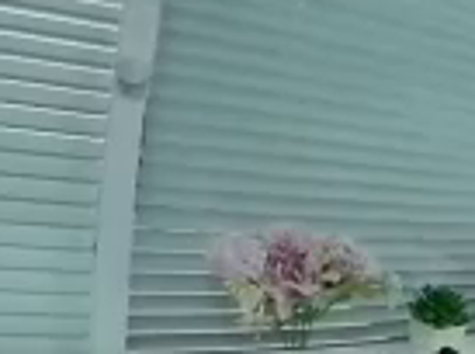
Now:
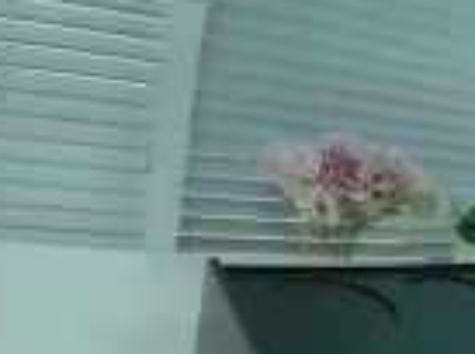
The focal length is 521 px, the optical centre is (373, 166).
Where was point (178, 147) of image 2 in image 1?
[124, 230]
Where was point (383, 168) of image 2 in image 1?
[331, 257]
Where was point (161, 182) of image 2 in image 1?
[108, 266]
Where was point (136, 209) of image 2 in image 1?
[83, 311]
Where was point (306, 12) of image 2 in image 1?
[250, 86]
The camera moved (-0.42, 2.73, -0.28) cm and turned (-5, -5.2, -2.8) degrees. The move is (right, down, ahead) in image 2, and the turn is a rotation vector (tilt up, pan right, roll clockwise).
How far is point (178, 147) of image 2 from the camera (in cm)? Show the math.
Match in image 1: (124, 230)
Lens distortion: too large to triangulate
Depth by eye ~ 49.4 cm
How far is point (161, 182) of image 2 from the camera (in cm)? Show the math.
Match in image 1: (108, 266)
Lens distortion: too large to triangulate
Depth by eye ~ 49.5 cm
